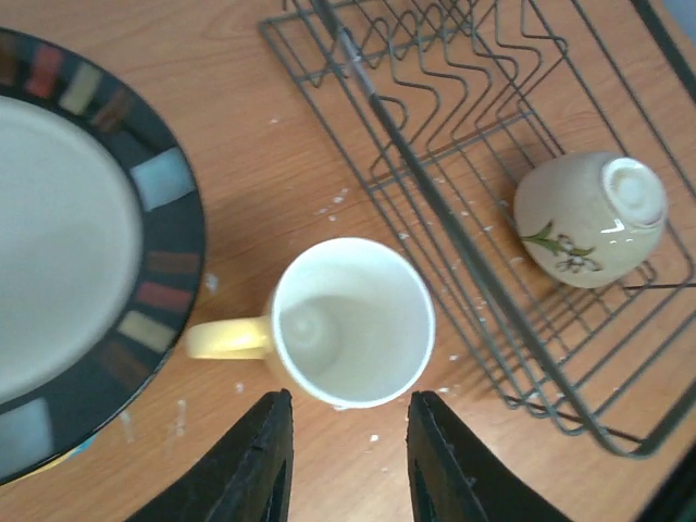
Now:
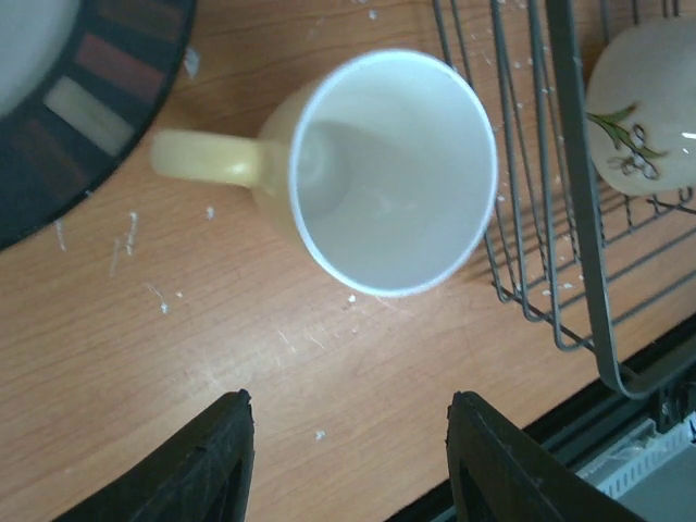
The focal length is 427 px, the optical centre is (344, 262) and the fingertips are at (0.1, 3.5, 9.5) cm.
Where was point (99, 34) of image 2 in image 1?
[150, 281]
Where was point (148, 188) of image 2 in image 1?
[190, 378]
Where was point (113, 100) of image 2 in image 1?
[161, 317]
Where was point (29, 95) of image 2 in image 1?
[110, 328]
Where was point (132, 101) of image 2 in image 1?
[172, 315]
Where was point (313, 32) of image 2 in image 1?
[292, 240]
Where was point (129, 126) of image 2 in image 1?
[172, 330]
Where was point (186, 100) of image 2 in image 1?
[211, 308]
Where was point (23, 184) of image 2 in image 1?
[103, 387]
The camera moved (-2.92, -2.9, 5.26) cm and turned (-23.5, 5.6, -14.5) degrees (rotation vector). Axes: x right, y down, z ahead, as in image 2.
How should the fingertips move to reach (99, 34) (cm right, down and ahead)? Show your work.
Same point in image 1: (150, 281)
Lens distortion: small
With the camera's turn undone = (150, 281) rotated by (23.5, -5.6, 14.5) degrees = (101, 31)
Shift in y = 31 − 34 = -3 px, too small to triangulate
Depth ≈ 13.5 cm
Right of the camera ≈ -7.9 cm
Down from the camera ≈ -7.3 cm
From the fingertips = (right, down, depth) − fingertips = (-7.9, -7.3, 13.5) − (0.1, 3.5, 9.5) = (-8.0, -10.8, 4.0) cm
Is that point where the fingertips would close? no
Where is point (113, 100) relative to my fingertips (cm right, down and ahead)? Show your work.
Same point in image 1: (161, 317)
Lens distortion: small, but the parallax is too slight for a reliable depth
Depth ≈ 13.6 cm
Right of the camera = (x − centre x) × depth ÷ focal length = (113 − 344) × 13.6 ÷ 427 = -7.4 cm
Down from the camera = (y − centre y) × depth ÷ focal length = (100 − 262) × 13.6 ÷ 427 = -5.2 cm
From the fingertips = (right, down, depth) − fingertips = (-7.4, -5.2, 13.6) − (0.1, 3.5, 9.5) = (-7.5, -8.7, 4.1) cm
Is that point where the fingertips would close? no
